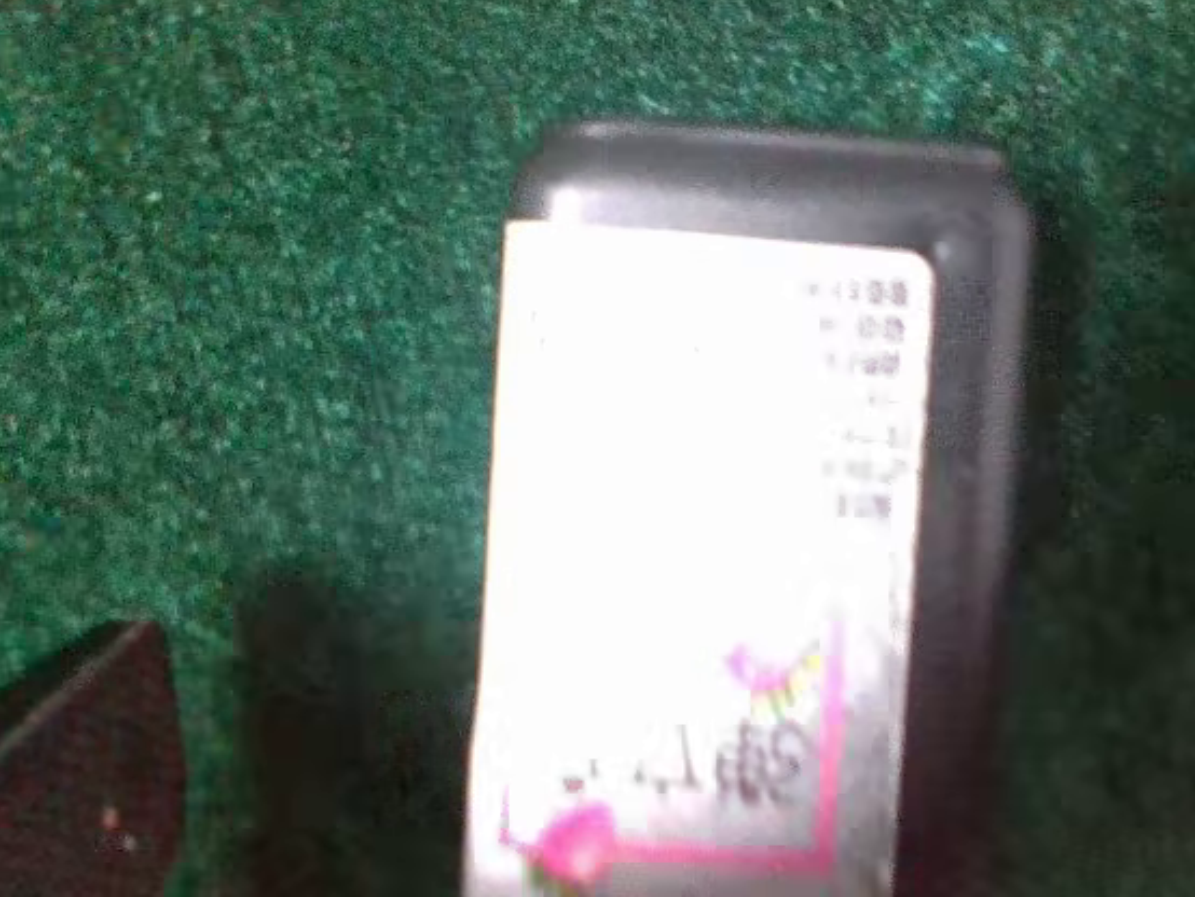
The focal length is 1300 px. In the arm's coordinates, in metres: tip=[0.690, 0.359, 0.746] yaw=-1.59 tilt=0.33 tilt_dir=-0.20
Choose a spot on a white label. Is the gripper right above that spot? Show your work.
White label: at (712, 406)
Going straight down, the gripper lands at: (695, 706)
Error right in the image ≈ -0.001 m
Error up in the image ≈ 0.031 m
Image right, in the arm's axes = (cos(yaw), sin(yaw)) = (cos(-1.59), sin(-1.59)) = (-0.019, -1.000)
Image up, in the arm's axes = (-sin(yaw), cos(yaw)) = (1.000, -0.019)
Move = error right · image right + error up · image up = -0.001 · (-0.019, -1.000) + 0.031 · (1.000, -0.019) = (0.031, 0.000) m
Target = tip + move = (0.690, 0.359) + (0.031, 0.000) = (0.721, 0.359) m
Length of the move = √(0.031² + 0.000²) = 0.031 m
Lined up (within 0.02 m)? 0.031 ≥ 0.02, so no
